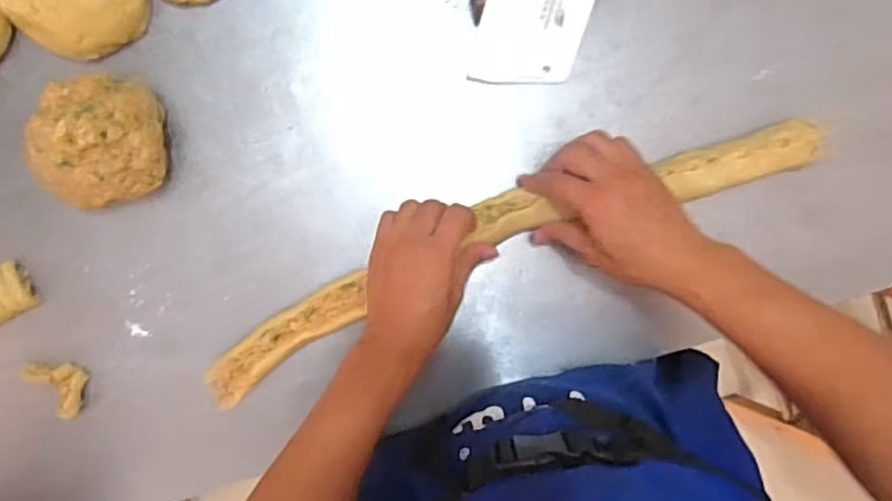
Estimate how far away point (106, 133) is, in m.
0.526
